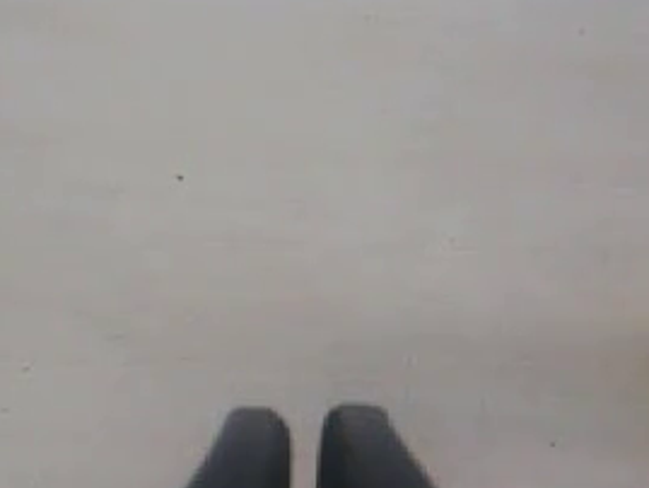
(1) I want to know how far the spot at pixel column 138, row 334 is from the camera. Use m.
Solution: about 0.408 m
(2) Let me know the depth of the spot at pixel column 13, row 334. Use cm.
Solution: about 40.3 cm
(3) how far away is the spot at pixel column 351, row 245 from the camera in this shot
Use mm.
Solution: about 466 mm
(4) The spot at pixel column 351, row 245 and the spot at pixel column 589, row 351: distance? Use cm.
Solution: about 10.1 cm
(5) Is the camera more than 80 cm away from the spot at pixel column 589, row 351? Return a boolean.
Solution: false
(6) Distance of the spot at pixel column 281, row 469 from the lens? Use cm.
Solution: about 9.8 cm
